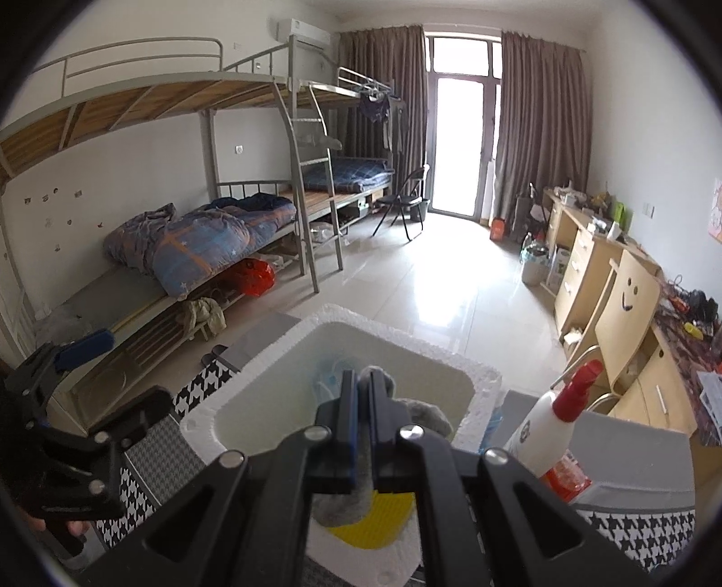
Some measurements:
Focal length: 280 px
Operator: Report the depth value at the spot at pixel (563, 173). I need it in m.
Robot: around 2.35 m
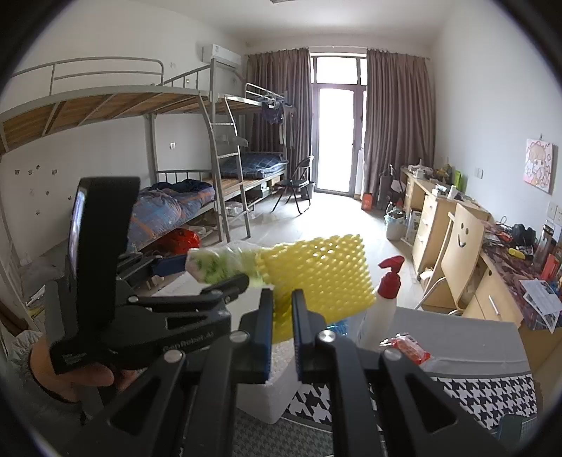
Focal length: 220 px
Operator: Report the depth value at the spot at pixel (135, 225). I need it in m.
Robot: around 1.06 m
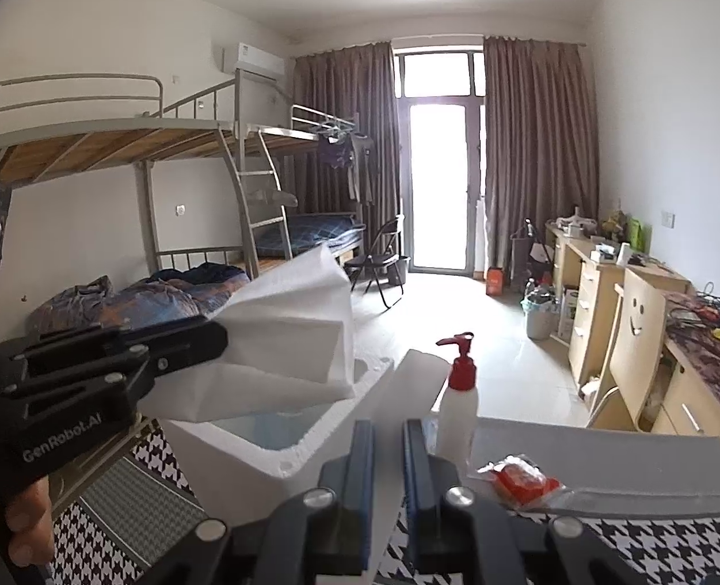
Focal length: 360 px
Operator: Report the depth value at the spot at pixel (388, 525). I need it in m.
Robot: around 0.10 m
